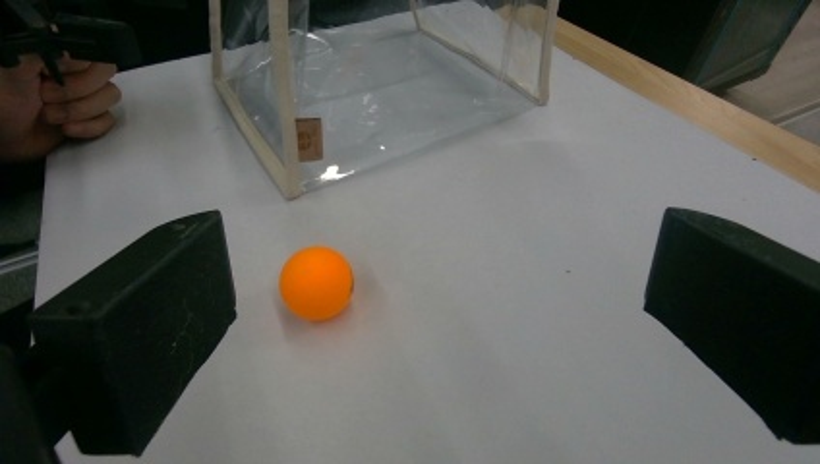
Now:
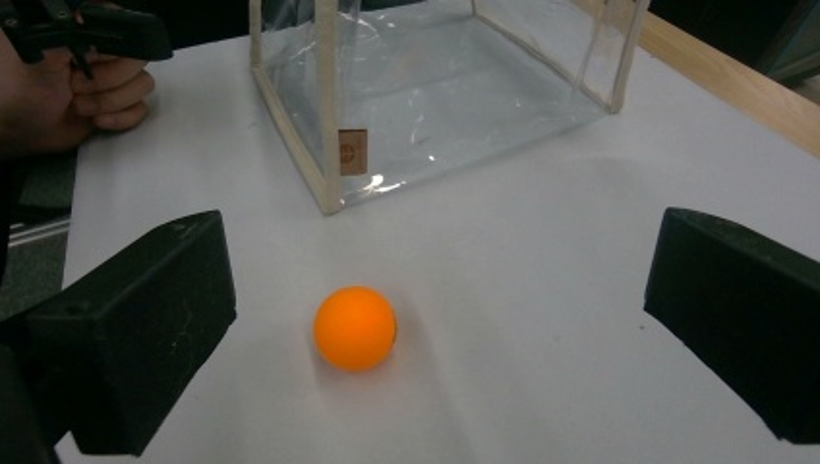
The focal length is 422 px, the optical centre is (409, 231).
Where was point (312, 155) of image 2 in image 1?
[273, 151]
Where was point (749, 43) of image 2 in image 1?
[675, 56]
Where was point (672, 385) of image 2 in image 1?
[592, 314]
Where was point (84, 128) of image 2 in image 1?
[52, 137]
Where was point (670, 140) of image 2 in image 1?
[589, 124]
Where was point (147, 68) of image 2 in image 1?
[114, 80]
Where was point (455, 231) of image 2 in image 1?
[405, 206]
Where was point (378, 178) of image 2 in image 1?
[334, 168]
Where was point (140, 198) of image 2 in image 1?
[111, 196]
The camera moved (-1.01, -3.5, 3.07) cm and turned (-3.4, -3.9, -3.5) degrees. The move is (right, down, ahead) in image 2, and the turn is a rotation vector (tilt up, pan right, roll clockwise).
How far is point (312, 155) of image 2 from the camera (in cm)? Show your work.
Match in image 1: (273, 151)
Lens distortion: small
Corrected for the turn = (273, 151) rotated by (3.4, 3.9, 3.5) degrees = (308, 119)
Parallax in y = 119 - 155 = -36 px
Pixels from centre = 119 - 231 = -112 px
Depth = (focal length · move down - pixels from centre · move ahead) / parallax = (422 · (-3.5) - (-112) · 3.07) / (-36) = (-1477 - (-343.84)) / (-36) = -1133.16 / (-36) = 31.5 cm
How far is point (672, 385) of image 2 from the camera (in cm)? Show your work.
Match in image 1: (592, 314)
Lens distortion: small
Corrected for the turn = (592, 314) rotated by (3.4, 3.9, 3.5) degrees = (620, 303)
Parallax in y = 303 - 385 = -82 px
Pixels from centre = 303 - 231 = 72 px
Depth = (focal length · move down - pixels from centre · move ahead) / parallax = (422 · (-3.5) - 72 · 3.07) / (-82) = (-1477 - 221.04) / (-82) = -1698.04 / (-82) = 20.7 cm
